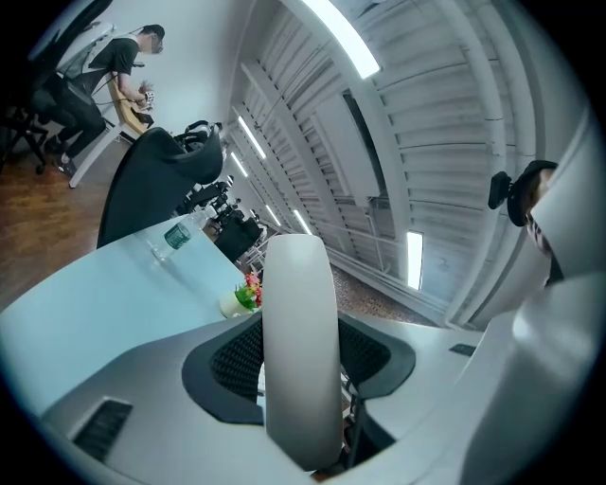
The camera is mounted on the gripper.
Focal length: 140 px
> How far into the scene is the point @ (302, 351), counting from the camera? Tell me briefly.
Somewhere near 0.08 m.
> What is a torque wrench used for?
Tightening bolts to a set torque
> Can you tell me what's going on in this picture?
A fisheye view shows a large office-like room with a pale table, dark chairs, a person in a cap sitting on the left, and part of another person at the right edge.
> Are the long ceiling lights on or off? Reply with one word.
On
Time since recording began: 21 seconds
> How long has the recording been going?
It has been going for 21 seconds.
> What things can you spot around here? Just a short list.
Table, chairs, clear container, flowers, ceiling lights, people
